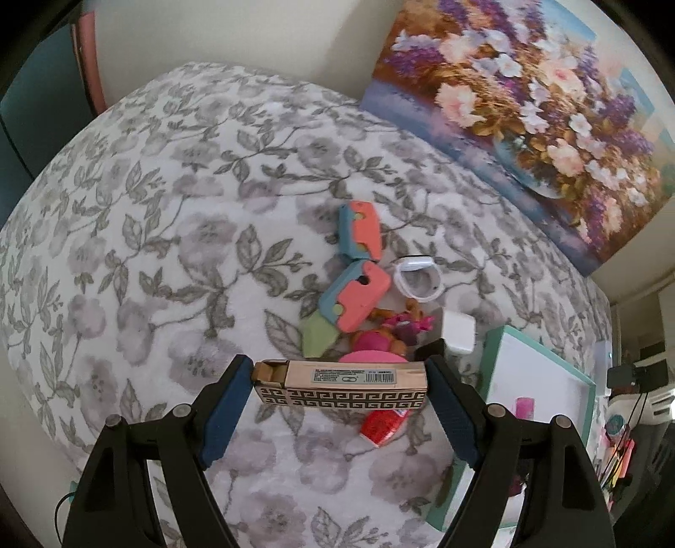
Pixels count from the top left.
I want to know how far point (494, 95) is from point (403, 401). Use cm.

Around 43.6 centimetres.

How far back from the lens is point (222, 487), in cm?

Around 15.6 centimetres.

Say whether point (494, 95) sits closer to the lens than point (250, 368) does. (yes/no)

No.

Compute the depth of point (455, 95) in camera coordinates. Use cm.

Around 29.0 centimetres.

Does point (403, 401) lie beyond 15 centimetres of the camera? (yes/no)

No.

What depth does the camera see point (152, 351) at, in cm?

Around 18.4 centimetres.

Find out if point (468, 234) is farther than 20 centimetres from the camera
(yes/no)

Yes.

